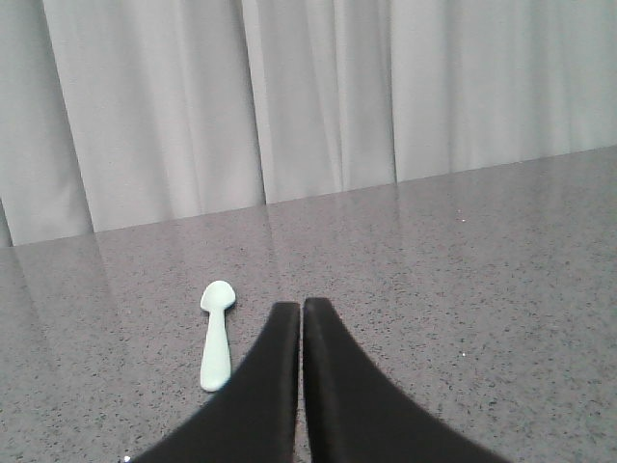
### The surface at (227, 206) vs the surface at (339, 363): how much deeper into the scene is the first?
27.6 in

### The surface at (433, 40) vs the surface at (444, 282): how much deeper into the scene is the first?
12.5 in

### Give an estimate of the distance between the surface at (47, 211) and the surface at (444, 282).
23.7 in

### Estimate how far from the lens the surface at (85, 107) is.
27.9 in

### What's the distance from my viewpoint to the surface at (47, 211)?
29.1 in

